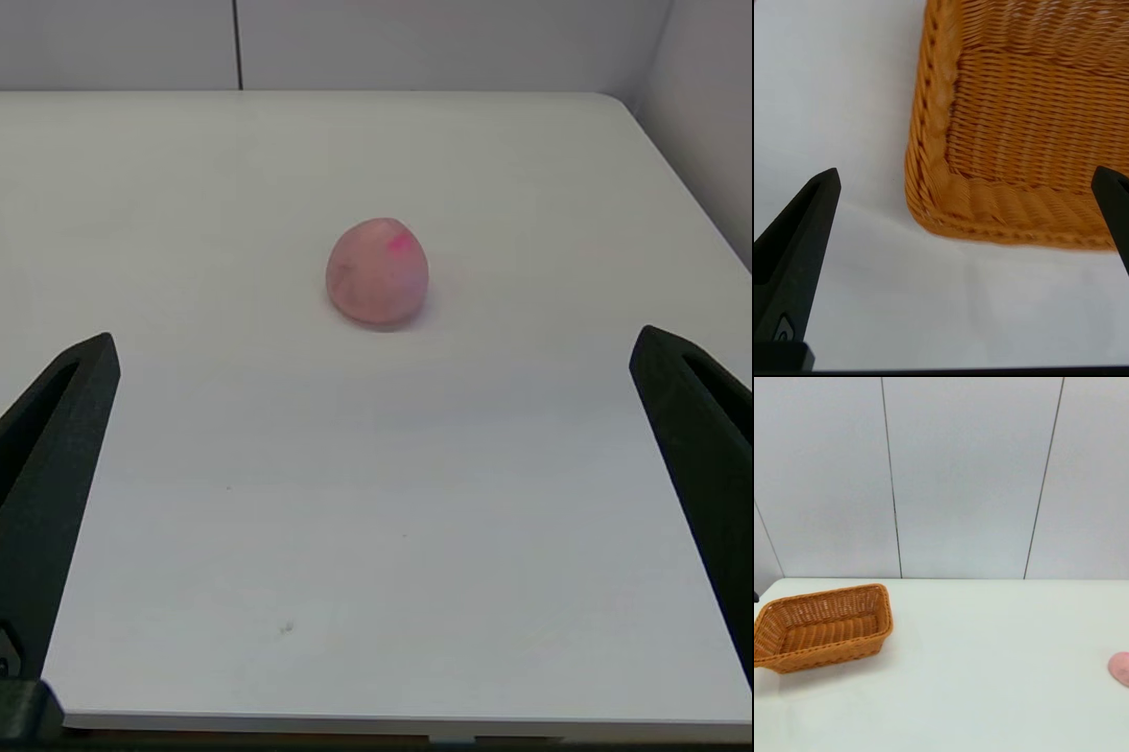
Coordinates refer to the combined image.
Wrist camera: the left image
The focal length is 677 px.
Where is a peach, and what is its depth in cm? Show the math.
Pixel: (378, 273)
Edge pixels: (372, 327), (383, 217)
Apparent size = √((383 − 372)² + (327 − 217)²) = 111 px
Physical size ≈ 6.3 cm
Depth = focal length × physical size / apparent size = 677 × 6.3 / 111 = 38.4 cm
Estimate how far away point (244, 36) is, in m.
0.628
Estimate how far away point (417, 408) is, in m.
0.342
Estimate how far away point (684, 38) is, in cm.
57.5
